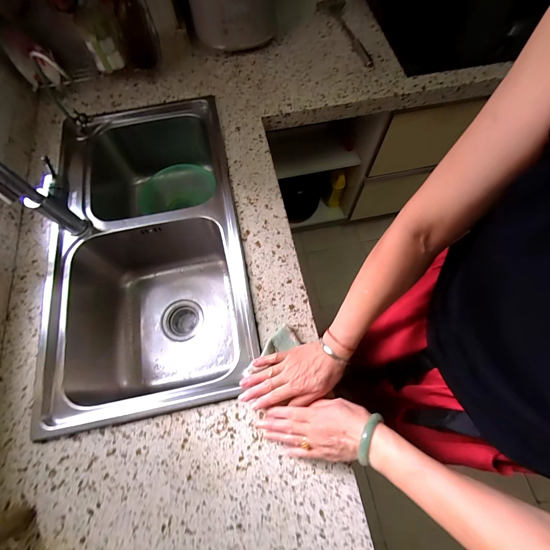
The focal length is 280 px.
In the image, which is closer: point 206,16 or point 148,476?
point 148,476

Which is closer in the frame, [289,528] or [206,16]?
[289,528]

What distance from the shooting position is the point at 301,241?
1.453 metres

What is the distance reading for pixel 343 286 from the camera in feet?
4.247

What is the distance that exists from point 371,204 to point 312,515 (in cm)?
113.6

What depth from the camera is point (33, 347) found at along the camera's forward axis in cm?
51.4

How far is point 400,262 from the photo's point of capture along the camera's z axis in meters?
0.360

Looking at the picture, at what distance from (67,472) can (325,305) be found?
1.046 metres

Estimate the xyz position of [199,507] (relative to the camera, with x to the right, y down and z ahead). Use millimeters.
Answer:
(-116, 356, 424)

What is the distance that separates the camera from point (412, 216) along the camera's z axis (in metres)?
0.323

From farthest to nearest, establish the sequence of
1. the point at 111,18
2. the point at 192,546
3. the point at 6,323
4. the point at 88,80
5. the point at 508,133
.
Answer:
the point at 88,80
the point at 111,18
the point at 6,323
the point at 192,546
the point at 508,133

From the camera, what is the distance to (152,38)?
0.721m

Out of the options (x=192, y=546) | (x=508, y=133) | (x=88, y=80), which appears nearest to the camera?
(x=508, y=133)

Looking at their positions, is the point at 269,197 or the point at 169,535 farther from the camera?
the point at 269,197

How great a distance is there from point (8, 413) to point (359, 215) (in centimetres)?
131.7

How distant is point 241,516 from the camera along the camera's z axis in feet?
1.376

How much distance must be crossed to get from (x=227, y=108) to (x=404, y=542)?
1599 mm

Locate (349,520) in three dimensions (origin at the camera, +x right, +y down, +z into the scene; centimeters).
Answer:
(11.2, 36.8, 41.5)

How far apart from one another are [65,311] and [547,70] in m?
0.748

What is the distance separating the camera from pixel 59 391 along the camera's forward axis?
487mm

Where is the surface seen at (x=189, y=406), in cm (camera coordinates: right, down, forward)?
(-14.6, 22.4, 47.1)

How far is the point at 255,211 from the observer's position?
612mm

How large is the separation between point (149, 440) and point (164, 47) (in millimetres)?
961
